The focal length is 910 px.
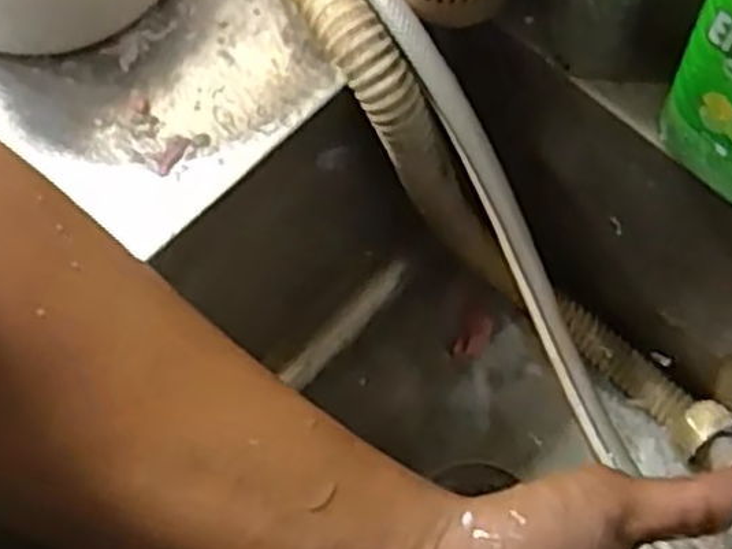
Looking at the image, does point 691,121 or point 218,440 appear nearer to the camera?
point 218,440

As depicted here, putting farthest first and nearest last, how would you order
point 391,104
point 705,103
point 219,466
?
point 391,104 > point 705,103 > point 219,466

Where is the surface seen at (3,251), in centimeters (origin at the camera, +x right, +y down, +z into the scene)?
(-10.7, -0.8, 29.3)

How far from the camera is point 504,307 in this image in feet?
2.39

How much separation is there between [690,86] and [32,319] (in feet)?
0.99

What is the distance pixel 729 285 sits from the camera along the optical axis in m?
0.55

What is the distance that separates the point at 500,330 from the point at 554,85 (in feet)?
0.90

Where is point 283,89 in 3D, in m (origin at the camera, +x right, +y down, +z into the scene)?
(-0.044, -0.102, 0.506)

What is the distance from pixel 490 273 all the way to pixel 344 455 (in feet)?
1.14

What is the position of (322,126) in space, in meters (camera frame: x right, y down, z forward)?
(-0.023, -0.083, 0.513)

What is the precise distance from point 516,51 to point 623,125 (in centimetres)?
8.1

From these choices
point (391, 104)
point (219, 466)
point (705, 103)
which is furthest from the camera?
point (391, 104)

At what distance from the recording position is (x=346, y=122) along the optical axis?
0.52 meters

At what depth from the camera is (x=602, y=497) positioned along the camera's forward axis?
0.31m

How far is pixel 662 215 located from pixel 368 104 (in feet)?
0.60

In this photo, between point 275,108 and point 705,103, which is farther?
point 275,108

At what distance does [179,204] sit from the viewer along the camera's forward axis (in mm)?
496

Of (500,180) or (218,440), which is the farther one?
(500,180)

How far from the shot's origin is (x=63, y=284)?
298 mm

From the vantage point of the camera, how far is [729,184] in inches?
17.39

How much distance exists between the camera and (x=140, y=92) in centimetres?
51.6

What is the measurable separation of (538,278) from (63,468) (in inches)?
12.13

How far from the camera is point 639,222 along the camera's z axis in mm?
549
